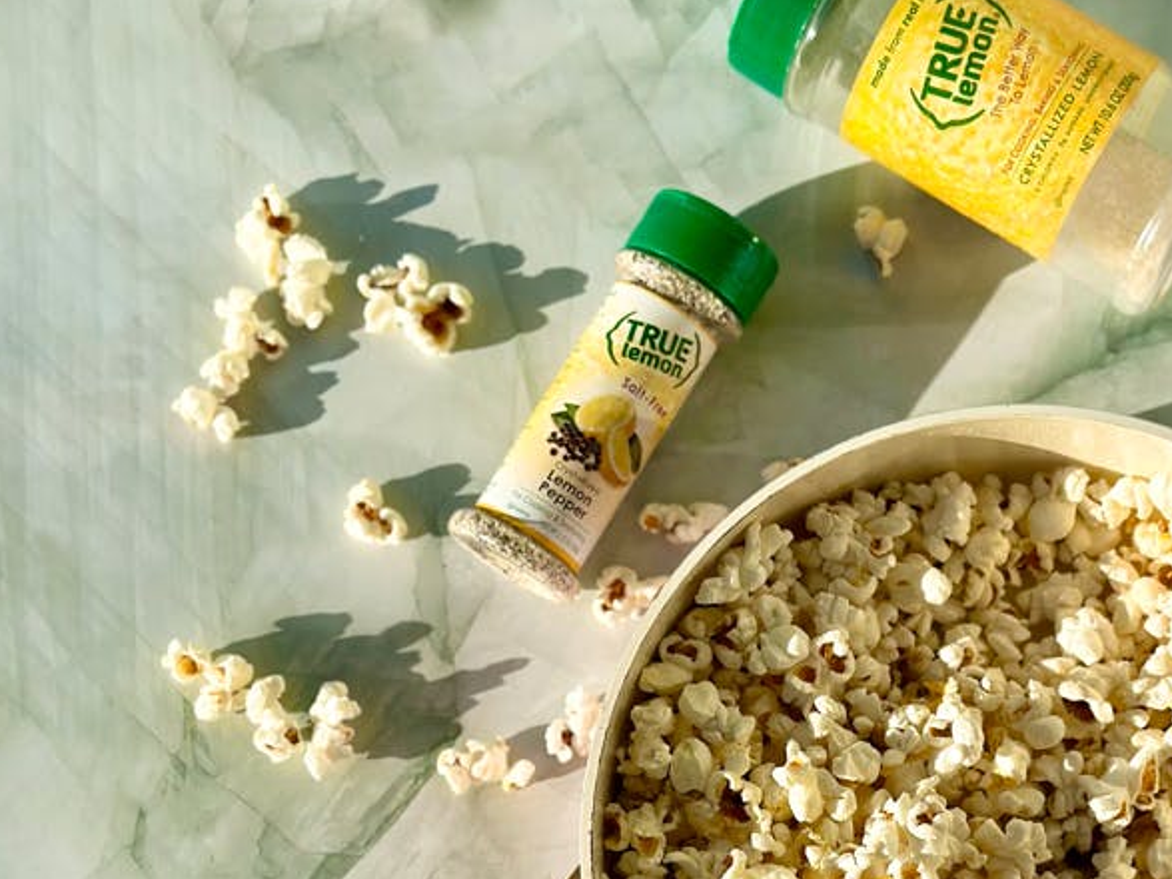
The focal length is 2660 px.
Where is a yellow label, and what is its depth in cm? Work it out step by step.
Location: (991, 92)
Edge pixels: (897, 4), (1083, 180)
Apparent size = √((1083 - 897)² + (180 - 4)²) = 256 px
Physical size ≈ 7.2 cm
Depth = focal length · physical size / apparent size = 2660 · 7.2 / 256 = 74.8 cm
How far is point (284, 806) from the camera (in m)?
0.812
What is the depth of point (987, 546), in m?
0.760
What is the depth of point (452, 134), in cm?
82.0
